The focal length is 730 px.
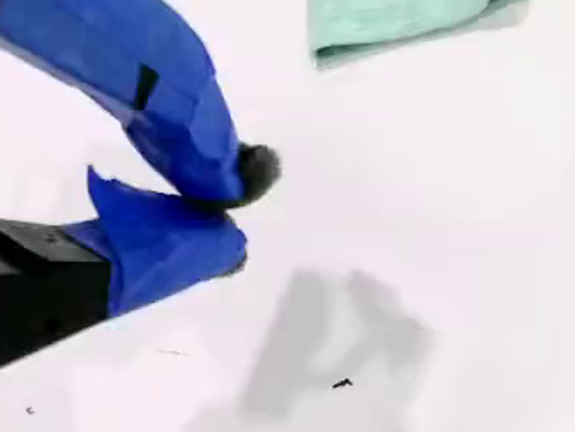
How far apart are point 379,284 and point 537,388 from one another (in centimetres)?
4.5

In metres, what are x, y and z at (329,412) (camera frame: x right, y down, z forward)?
(0.010, 0.052, 0.173)

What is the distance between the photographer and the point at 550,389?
0.14 metres

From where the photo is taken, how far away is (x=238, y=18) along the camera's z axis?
22.4 centimetres

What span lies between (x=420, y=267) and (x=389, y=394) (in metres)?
0.03

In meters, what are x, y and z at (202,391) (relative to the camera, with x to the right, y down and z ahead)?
(-0.023, 0.053, 0.200)

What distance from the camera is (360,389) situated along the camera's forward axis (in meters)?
0.17

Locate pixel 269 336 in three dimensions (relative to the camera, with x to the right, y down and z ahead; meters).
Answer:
(-0.005, 0.035, 0.190)

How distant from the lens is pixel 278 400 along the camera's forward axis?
183mm

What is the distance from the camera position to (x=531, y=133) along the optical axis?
0.16 m

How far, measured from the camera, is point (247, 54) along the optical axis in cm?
21.8

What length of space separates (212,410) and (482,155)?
0.331 feet

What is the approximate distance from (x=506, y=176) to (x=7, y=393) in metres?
0.18

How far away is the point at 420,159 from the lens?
0.17m

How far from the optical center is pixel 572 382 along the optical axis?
141 millimetres

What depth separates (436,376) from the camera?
0.16m

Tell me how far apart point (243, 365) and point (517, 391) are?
0.07m
